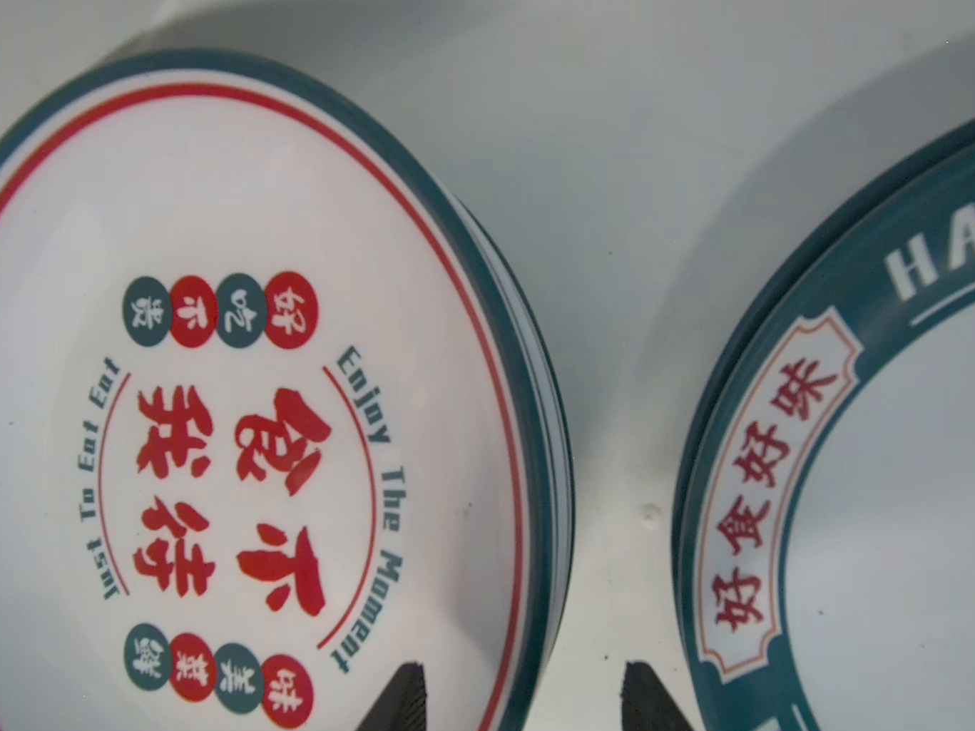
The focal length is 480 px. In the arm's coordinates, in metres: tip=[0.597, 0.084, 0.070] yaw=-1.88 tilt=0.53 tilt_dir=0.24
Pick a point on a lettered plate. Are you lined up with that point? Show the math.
Lettered plate: at (949, 547)
Spot straight below the gripper: (521, 681)
Offset right in the image ≈ 0.086 m
Offset up in the image ≈ 0.024 m
Image right, in the arm's axes = (cos(yaw), sin(yaw)) = (cos(-1.88), sin(-1.88)) = (-0.304, -0.953)
Image up, in the arm's axes = (-sin(yaw), cos(yaw)) = (0.953, -0.304)
Move = offset right * image right + offset up * image up = 0.086 * (-0.304, -0.953) + 0.024 * (0.953, -0.304) = (-0.003, -0.089) m
Goal = tip + move = (0.597, 0.084) + (-0.003, -0.089) = (0.594, -0.005) m
Length of the move = sqrt((-0.003)^2 + (-0.089)^2) = 0.089 m
Lined up (within 0.02 m)? 0.089 >= 0.02, so no
